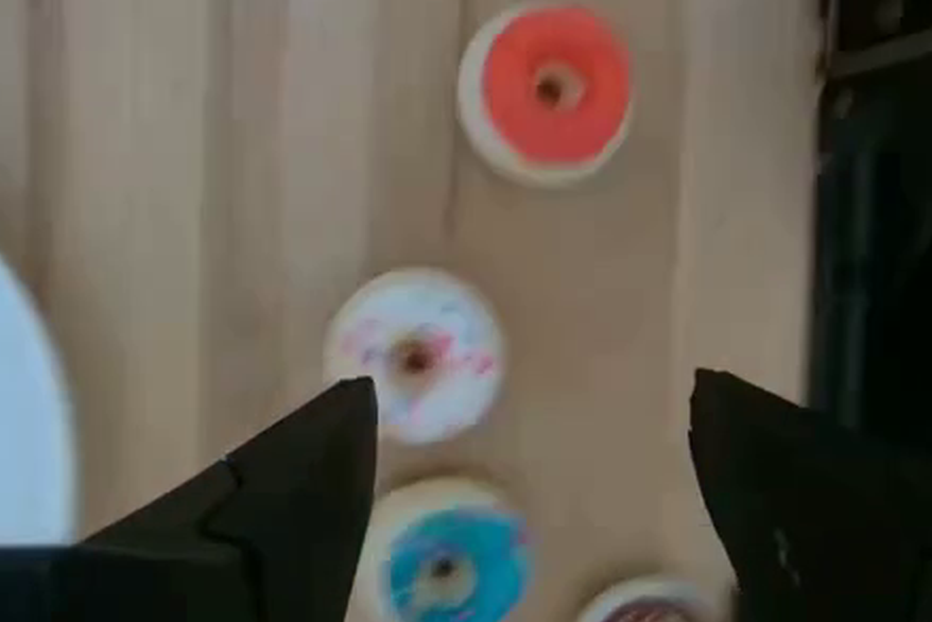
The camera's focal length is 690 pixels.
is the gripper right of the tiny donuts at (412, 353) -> Yes.
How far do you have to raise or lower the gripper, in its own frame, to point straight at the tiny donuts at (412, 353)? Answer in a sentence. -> It's 3.5 centimeters down in the gripper's frame.
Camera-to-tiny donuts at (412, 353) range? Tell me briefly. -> Approximately 20.0 centimeters.
